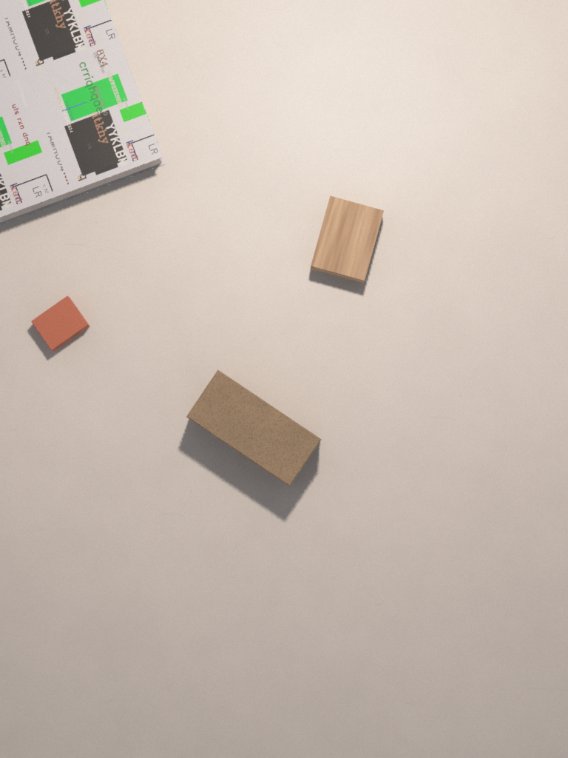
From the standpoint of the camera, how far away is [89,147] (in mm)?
1053

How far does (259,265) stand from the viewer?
107.6 cm

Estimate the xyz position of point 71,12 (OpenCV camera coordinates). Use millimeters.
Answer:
(-143, -247, 1056)

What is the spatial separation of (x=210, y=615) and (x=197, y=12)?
1.360ft

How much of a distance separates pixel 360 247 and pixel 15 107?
0.251 meters

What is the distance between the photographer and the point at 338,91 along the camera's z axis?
108.1 centimetres

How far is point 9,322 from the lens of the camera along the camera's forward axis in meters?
1.075

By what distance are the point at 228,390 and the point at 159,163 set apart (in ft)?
0.551

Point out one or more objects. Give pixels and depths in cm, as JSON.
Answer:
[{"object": "box", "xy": [254, 428], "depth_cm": 103.6}]

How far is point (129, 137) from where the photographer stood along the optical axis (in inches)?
41.46

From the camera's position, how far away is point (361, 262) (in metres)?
1.057

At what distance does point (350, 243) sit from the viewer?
1.058 m

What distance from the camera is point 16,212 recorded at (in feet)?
3.492

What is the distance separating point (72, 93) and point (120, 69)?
0.118 ft

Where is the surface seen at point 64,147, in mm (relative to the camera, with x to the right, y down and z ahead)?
(-148, -155, 1053)
